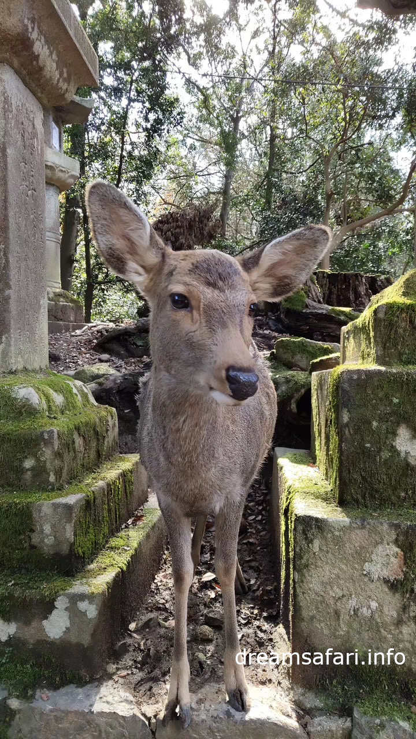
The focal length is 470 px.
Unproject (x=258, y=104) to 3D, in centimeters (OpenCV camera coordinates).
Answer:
(192, -1008, 1788)

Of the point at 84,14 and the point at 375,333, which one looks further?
the point at 84,14

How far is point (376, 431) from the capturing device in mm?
2105

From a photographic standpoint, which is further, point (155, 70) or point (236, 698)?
point (155, 70)

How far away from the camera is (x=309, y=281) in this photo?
7.40 meters

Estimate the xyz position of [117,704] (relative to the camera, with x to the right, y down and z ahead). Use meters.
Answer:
(-0.39, 1.45, 2.04)

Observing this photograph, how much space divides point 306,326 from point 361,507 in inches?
191

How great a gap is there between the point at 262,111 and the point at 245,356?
61.7 feet

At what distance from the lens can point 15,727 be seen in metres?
2.06

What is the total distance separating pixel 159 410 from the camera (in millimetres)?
2291

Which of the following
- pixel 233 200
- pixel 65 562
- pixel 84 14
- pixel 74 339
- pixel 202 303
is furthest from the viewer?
pixel 233 200

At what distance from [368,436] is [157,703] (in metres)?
1.52

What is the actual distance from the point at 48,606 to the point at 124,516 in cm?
98

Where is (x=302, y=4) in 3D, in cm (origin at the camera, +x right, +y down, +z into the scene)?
(330, -1275, 1642)

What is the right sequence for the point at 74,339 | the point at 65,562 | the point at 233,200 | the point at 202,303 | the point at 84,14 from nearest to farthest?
the point at 202,303
the point at 65,562
the point at 74,339
the point at 84,14
the point at 233,200

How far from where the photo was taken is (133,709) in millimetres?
2025

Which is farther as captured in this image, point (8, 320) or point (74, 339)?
point (74, 339)

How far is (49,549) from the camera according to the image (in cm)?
228

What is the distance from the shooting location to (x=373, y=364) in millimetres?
2209

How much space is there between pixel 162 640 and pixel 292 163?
19.2m

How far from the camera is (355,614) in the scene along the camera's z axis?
205cm

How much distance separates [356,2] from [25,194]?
307 cm

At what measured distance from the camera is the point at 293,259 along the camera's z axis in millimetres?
2350
